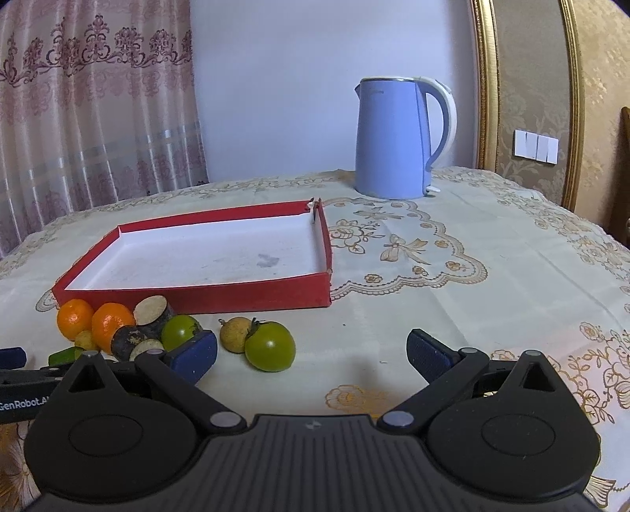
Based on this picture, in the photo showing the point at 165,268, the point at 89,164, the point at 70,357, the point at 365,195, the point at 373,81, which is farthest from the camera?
the point at 89,164

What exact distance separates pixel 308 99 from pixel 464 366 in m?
1.21

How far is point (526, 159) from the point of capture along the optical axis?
752 millimetres

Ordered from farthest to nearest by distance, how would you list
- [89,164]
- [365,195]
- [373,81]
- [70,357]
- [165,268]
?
[89,164]
[365,195]
[373,81]
[165,268]
[70,357]

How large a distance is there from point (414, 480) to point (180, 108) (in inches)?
60.46

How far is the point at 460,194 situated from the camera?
536mm

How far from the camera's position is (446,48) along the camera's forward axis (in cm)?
76.5

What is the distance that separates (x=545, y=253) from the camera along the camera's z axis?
31.5 cm

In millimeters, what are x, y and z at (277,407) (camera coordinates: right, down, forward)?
(-22, 93, 171)

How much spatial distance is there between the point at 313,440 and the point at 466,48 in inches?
46.35

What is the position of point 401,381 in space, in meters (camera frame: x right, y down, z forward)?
(0.060, 0.081, 0.181)

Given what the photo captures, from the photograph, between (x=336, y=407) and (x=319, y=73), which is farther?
(x=319, y=73)

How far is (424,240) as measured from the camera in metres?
0.36

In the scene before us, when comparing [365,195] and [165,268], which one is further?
[365,195]

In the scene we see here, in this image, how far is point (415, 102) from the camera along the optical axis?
447 mm

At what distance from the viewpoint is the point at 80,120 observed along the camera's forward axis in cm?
75.3

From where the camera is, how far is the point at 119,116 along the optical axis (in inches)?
34.21

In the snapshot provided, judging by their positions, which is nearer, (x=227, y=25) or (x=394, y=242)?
(x=394, y=242)

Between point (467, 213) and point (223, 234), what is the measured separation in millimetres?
397

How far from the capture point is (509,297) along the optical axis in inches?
9.72

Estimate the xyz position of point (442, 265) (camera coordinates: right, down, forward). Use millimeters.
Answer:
(146, 5, 310)

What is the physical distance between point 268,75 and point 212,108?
0.33 meters

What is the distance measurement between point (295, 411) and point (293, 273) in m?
0.17
